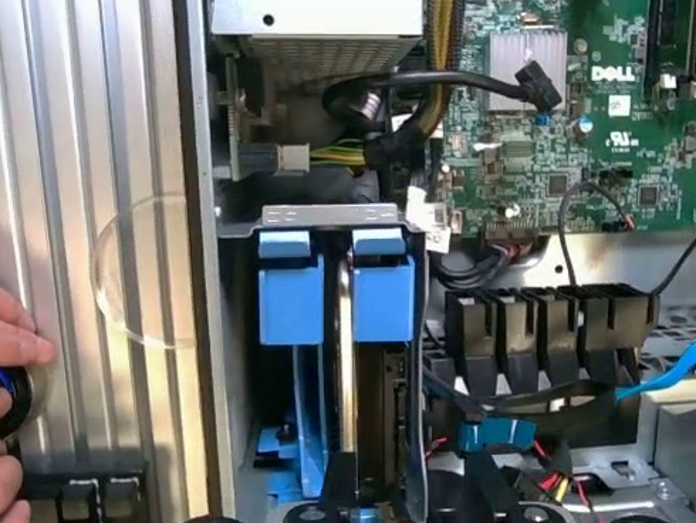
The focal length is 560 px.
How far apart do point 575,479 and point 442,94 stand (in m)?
0.193

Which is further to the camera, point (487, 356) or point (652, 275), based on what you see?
point (652, 275)

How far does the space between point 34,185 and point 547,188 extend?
11.93 inches

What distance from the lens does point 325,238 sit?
0.642ft

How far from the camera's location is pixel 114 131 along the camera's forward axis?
32.9 centimetres

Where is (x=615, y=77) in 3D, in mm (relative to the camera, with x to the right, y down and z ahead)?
(157, -108, 318)

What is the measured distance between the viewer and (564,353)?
0.874 ft

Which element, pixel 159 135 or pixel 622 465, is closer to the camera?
pixel 622 465

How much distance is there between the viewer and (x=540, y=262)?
351 millimetres

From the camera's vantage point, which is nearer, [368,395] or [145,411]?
[368,395]

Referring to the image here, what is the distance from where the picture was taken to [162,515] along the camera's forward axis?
1.218 ft

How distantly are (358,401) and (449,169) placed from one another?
0.546ft

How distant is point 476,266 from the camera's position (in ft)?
1.067

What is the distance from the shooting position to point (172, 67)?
0.324 metres

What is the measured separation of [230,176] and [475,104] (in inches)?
7.04

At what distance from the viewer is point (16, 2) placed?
31.3 cm

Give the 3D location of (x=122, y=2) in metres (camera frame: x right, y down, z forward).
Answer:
(-0.127, -0.146, 0.316)

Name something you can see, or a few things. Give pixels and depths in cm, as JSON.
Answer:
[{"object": "keyboard", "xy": [71, 520], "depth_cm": 33.5}, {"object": "disk", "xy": [372, 405], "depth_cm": 20.4}]
